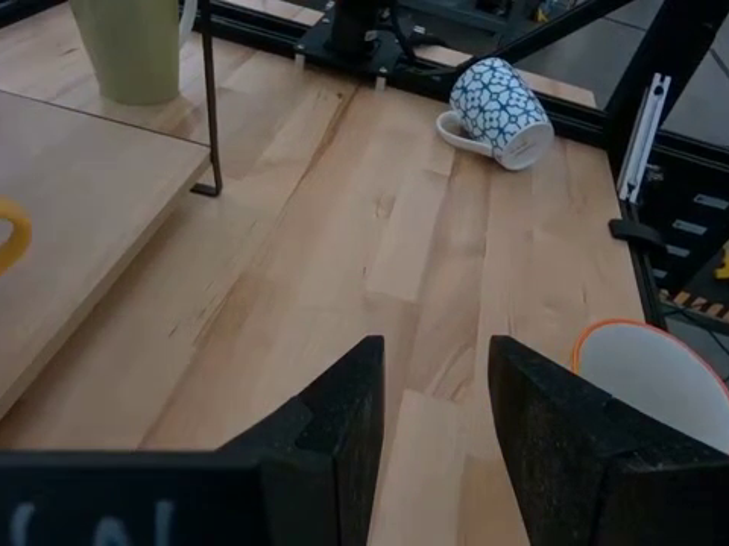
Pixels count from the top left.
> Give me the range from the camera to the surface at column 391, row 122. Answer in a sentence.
The z-distance from the camera to the surface at column 391, row 122 is 58 cm.
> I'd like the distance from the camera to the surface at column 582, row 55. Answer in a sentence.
The distance between the camera and the surface at column 582, row 55 comes out to 314 cm.
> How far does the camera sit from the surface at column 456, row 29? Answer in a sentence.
The camera is separated from the surface at column 456, row 29 by 273 cm.
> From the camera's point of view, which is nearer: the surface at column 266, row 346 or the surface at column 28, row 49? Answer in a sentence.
Between the surface at column 266, row 346 and the surface at column 28, row 49, the lens is nearest to the surface at column 266, row 346.
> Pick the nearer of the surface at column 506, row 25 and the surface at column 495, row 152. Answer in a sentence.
Of the surface at column 506, row 25 and the surface at column 495, row 152, the shallower in depth is the surface at column 495, row 152.
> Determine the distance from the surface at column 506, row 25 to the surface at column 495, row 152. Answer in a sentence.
A string stretched from the surface at column 506, row 25 to the surface at column 495, row 152 would measure 252 cm.
